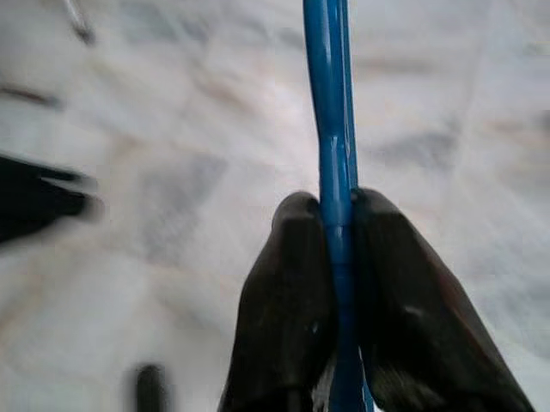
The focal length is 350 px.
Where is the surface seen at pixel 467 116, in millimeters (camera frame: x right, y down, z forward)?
(418, -192, 763)

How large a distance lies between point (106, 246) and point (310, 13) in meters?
0.746

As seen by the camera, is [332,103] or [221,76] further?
[221,76]

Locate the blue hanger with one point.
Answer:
(331, 129)

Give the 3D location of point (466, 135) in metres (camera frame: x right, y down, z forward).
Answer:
(0.412, -0.149, 0.755)

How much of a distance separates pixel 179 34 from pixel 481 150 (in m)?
0.743

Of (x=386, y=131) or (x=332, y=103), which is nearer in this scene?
(x=332, y=103)

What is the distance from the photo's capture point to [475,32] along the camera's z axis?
31.71 inches

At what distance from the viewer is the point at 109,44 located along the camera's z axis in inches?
32.76

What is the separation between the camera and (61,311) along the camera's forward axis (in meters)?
0.726

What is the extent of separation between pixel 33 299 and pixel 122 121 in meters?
0.429

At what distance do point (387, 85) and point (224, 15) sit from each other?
427 mm

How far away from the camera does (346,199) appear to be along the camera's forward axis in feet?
0.279

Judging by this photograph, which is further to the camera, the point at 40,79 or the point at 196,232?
the point at 40,79

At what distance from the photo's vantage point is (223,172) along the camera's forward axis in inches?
29.38

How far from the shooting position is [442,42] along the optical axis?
2.627ft

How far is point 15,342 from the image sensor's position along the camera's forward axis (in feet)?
2.386

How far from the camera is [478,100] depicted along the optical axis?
769 mm
